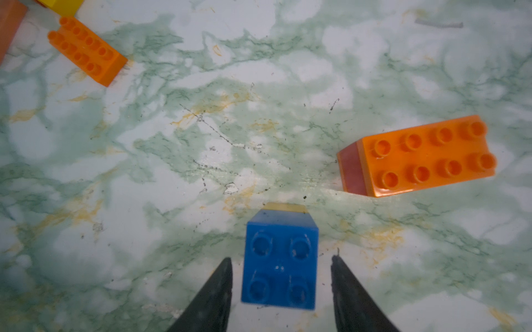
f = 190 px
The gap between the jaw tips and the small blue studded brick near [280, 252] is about 2 centimeters.
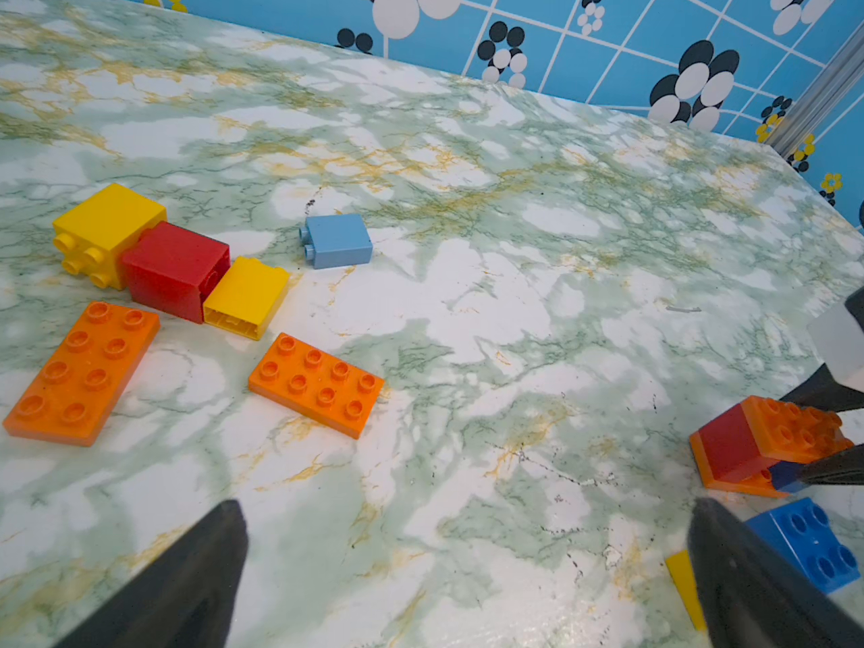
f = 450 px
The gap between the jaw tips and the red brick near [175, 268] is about 21 centimeters.
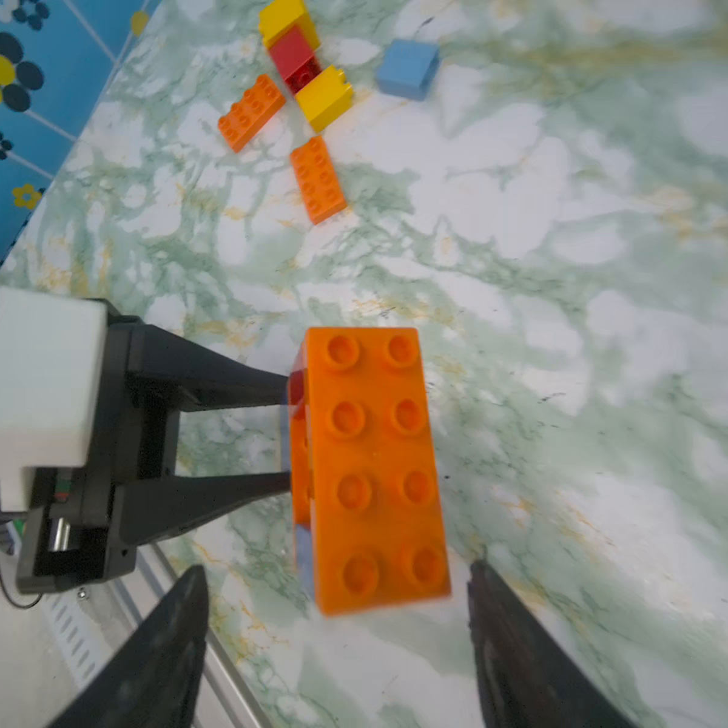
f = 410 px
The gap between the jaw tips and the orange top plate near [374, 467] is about 3 centimeters.
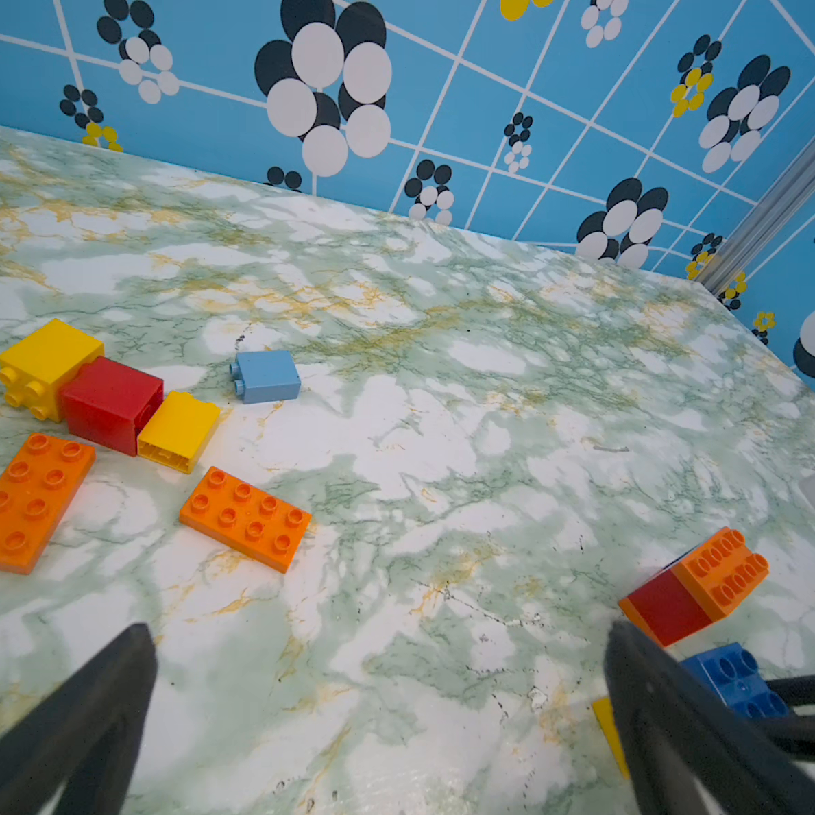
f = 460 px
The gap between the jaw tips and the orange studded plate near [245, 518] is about 17 centimeters.
